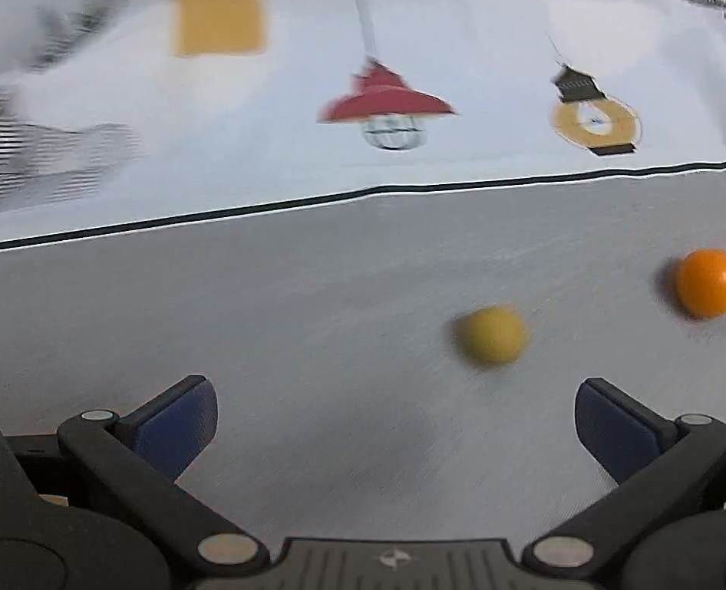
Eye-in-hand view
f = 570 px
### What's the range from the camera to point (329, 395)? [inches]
9.6 inches

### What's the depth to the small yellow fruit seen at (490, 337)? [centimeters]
24.5 centimeters

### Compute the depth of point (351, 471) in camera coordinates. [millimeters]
226 millimeters

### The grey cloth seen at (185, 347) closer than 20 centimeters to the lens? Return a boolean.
False

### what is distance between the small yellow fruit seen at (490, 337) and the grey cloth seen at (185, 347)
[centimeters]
13.6 centimeters

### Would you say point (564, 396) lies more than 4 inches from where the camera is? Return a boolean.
True

